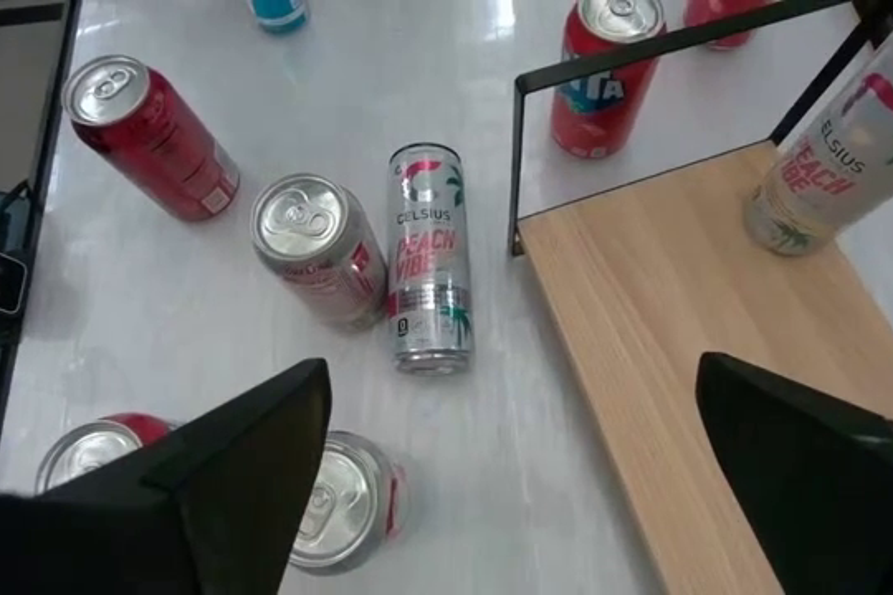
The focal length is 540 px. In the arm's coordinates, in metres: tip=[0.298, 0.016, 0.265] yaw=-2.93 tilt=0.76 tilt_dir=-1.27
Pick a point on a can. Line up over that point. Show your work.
Can: pixel (134, 123)
Where the gripper would land: (511, 482)
Gap right in the picture ≈ -0.225 m
Gap up in the picture ≈ 0.200 m
Picture right, in the arm's axes = (cos(yaw), sin(yaw)) = (cos(-2.93), sin(-2.93)) = (-0.978, -0.210)
Picture up, in the arm's axes = (-sin(yaw), cos(yaw)) = (0.210, -0.978)
Move = gap right × picture right + gap up × picture up = -0.225 × (-0.978, -0.210) + 0.200 × (0.210, -0.978) = (0.262, -0.148) m
New position = tip + move = (0.298, 0.016) + (0.262, -0.148) = (0.560, -0.132) m
Length of the move = √(0.262² + (-0.148)²) = 0.301 m
Lined up before moving (within 0.02 m)? 0.301 ≥ 0.02, so no
